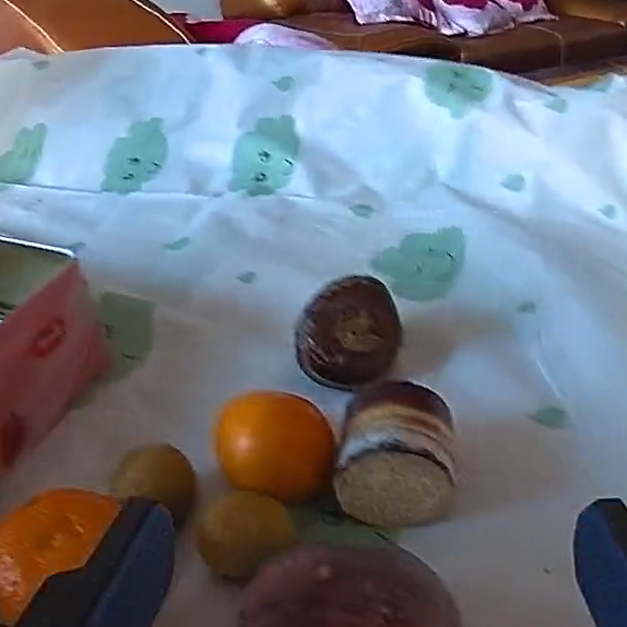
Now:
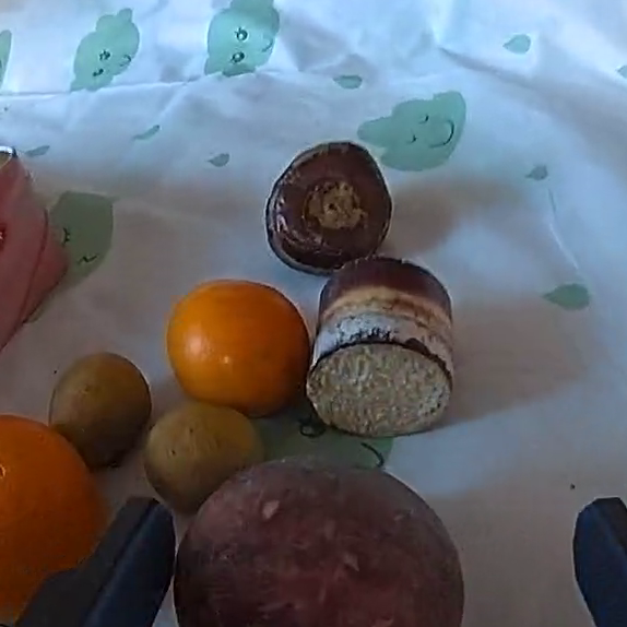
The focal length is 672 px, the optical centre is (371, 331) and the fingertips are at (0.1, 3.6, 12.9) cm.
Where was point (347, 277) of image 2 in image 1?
[370, 395]
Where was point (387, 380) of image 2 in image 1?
[401, 481]
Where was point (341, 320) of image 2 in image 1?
[366, 431]
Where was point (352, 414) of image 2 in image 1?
[369, 507]
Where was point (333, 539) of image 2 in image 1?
[372, 595]
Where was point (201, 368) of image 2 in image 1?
[246, 462]
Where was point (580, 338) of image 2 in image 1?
[558, 451]
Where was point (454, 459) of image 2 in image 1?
[451, 547]
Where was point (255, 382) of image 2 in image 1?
[290, 477]
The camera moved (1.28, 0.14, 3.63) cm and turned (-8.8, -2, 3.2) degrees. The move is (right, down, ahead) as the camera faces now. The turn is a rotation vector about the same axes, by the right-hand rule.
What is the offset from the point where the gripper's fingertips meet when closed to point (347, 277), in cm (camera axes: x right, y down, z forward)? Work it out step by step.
Match in image 1: (370, 395)
Lens distortion: small
Without the rotation = (370, 395) rotated by (8.8, 2, -3.2) degrees = (394, 291)
Disparity in x = 394 − 347 = 47 px
Pixels from centre = 394 − 371 = 23 px
Depth = (focal length × move right − pixels from centre × move ahead) / disparity = (672 × 1.28 − 23 × 3.63) / 47 = (860.16 − 83.49) / 47 = 776.67 / 47 = 16.5 cm
Right of the camera = (x − centre x) × depth / focal length = (347 − 371) × 16.5 / 672 = -0.6 cm
Down from the camera = (y − centre y) × depth / focal length = (277 − 331) × 16.5 / 672 = -1.3 cm
From the fingertips = (right, down, depth) − fingertips = (-0.6, -1.3, 16.5) − (0.1, 3.6, 12.9) = (-0.7, -4.9, 3.6) cm
Between the fingers? no
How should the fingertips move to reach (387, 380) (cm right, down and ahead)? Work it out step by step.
Match in image 1: (401, 481)
Lens distortion: small
Without the rotation = (401, 481) rotated by (8.8, 2, -3.2) degrees = (429, 373)
Disparity in x = 429 − 387 = 42 px
Pixels from centre = 429 − 371 = 58 px
Depth = (focal length × move right − pixels from centre × move ahead) / disparity = (672 × 1.28 − 58 × 3.63) / 42 = (860.16 − 210.54) / 42 = 649.62 / 42 = 15.5 cm
Right of the camera = (x − centre x) × depth / focal length = (387 − 371) × 15.5 / 672 = 0.4 cm
Down from the camera = (y − centre y) × depth / focal length = (380 − 331) × 15.5 / 672 = 1.1 cm
From the fingertips = (right, down, depth) − fingertips = (0.4, 1.1, 15.5) − (0.1, 3.6, 12.9) = (0.3, -2.5, 2.6) cm
Between the fingers? no
